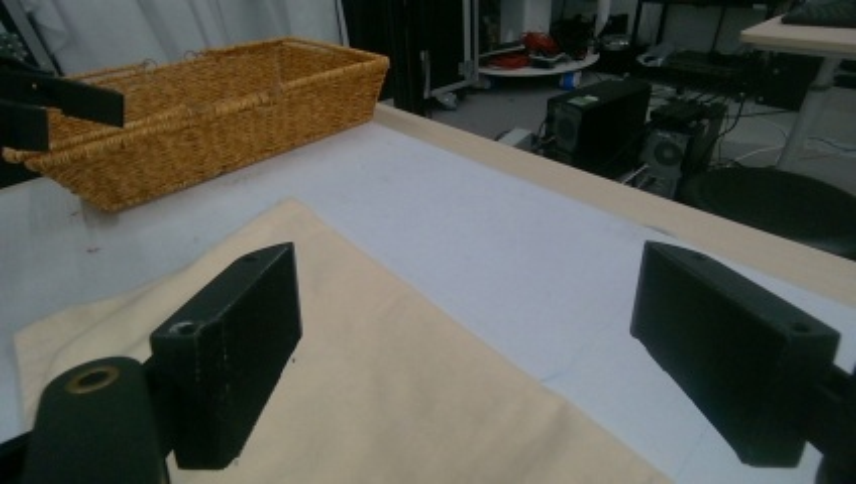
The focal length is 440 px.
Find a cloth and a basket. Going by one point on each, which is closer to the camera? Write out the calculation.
Cloth: at (402, 406), depth ≈ 24.3 cm
Basket: at (237, 105), depth ≈ 46.4 cm
Compare the depths: 24.3 < 46.4
Answer: cloth
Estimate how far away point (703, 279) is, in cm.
8.0
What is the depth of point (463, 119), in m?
2.359
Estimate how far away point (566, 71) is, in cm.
262.5
